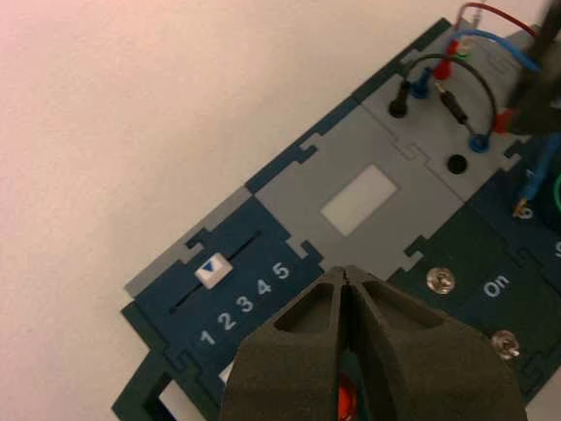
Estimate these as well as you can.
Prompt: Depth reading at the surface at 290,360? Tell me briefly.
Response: Looks like 7.7 cm.

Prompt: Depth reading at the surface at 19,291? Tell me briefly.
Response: Looks like 36.3 cm.

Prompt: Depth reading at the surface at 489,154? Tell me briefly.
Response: Looks like 27.7 cm.

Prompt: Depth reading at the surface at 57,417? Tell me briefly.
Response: Looks like 33.5 cm.

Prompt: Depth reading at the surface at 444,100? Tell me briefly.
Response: Looks like 28.6 cm.

